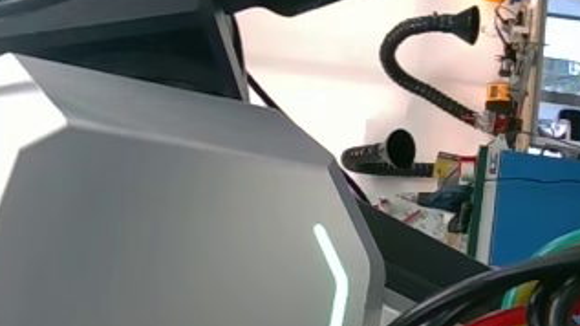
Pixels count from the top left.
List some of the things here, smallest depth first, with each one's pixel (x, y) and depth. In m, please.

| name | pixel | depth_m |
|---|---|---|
| black flexible hose | [465, 24] | 3.020 |
| black flexible hose | [394, 156] | 3.166 |

